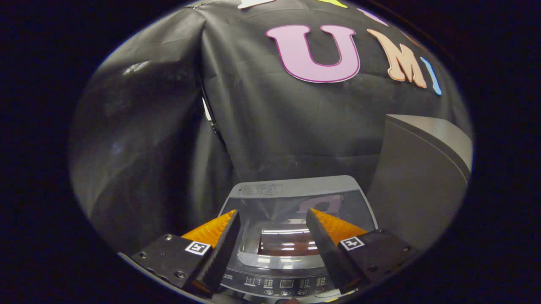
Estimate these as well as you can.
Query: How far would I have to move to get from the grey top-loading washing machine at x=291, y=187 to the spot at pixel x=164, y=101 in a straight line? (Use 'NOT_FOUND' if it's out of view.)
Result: 0.39 m
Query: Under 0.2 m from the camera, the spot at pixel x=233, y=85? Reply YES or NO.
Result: NO
